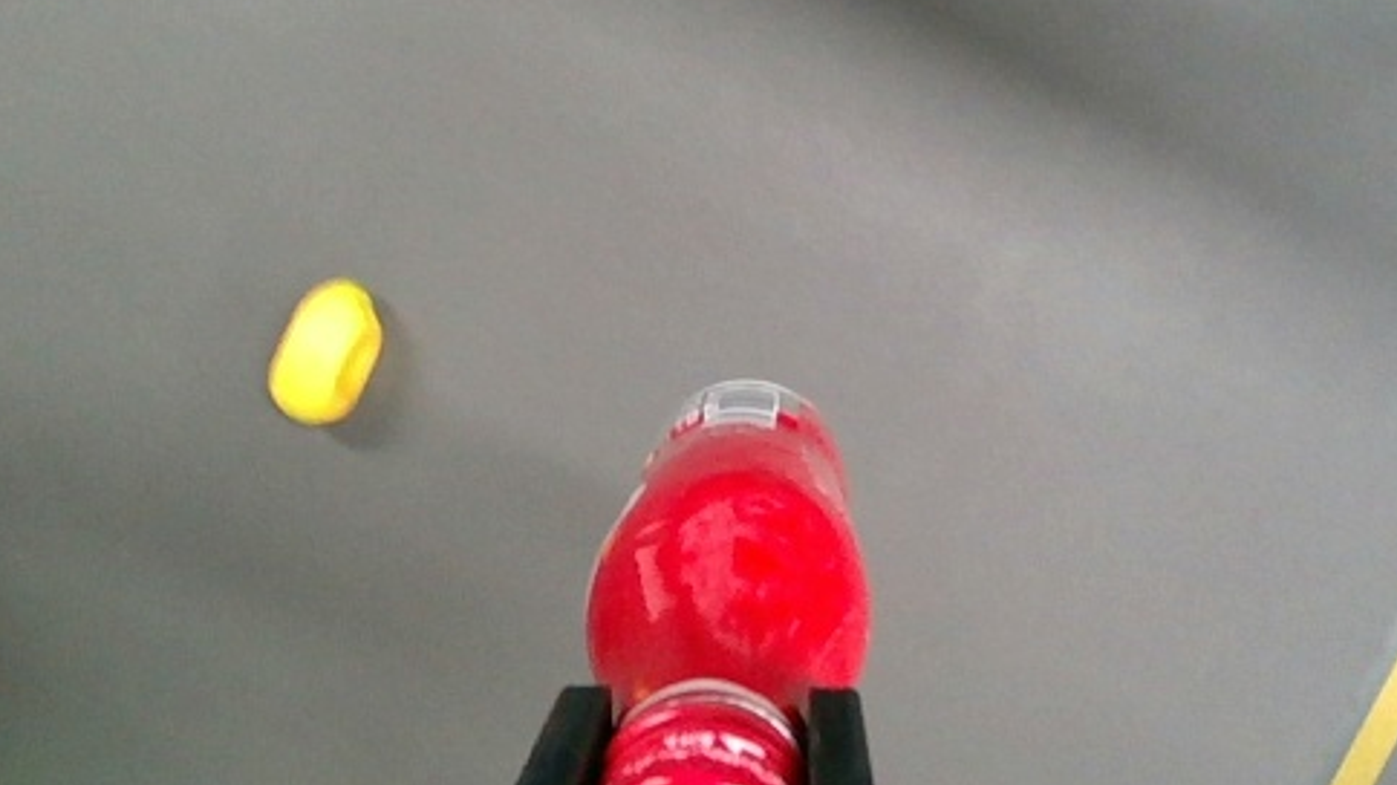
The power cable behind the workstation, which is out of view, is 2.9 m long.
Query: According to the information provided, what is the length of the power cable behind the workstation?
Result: The power cable is stated to be 2.9 m long.
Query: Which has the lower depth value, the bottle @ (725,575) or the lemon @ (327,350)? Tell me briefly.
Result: the bottle
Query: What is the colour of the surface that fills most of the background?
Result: The surface is grey.
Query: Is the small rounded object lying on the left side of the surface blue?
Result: No, it is yellow.
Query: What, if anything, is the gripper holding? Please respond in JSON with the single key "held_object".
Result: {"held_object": "bottle"}
